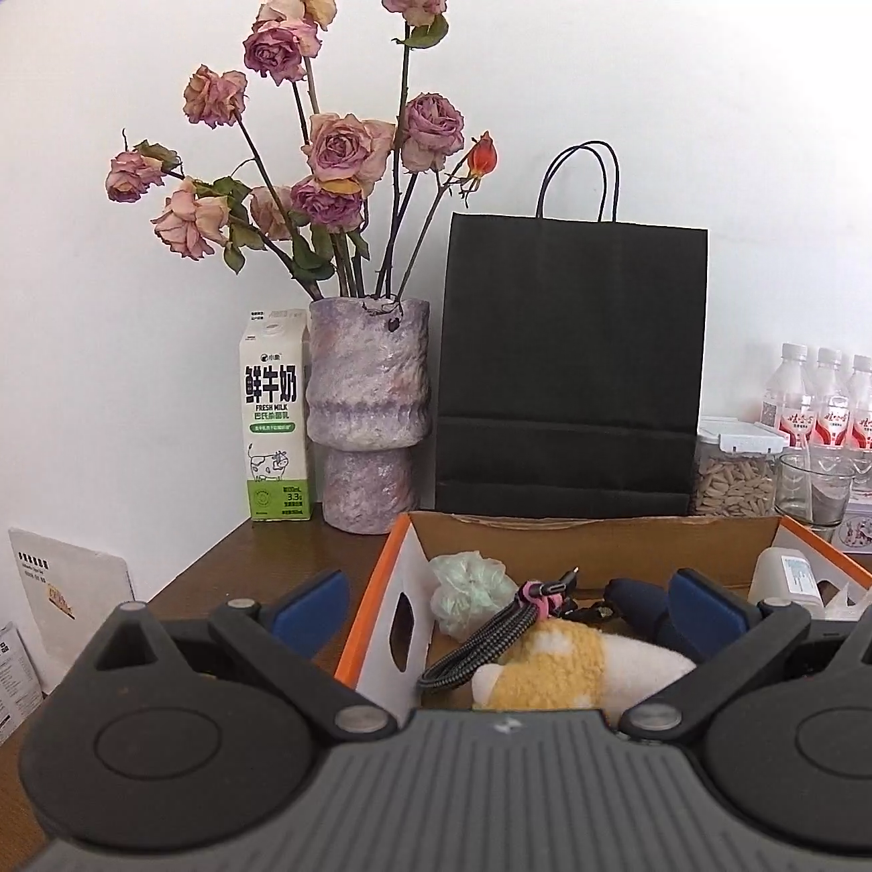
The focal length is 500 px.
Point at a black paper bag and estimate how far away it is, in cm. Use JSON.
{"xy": [571, 355], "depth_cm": 46.5}
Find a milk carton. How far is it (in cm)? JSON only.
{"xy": [273, 361], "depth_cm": 48.0}
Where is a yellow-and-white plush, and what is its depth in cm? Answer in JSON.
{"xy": [564, 664], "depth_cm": 22.8}
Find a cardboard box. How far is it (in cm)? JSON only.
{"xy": [388, 649], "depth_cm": 24.3}
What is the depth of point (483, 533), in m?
0.38
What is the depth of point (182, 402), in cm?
58.7
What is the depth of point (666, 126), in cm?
50.3
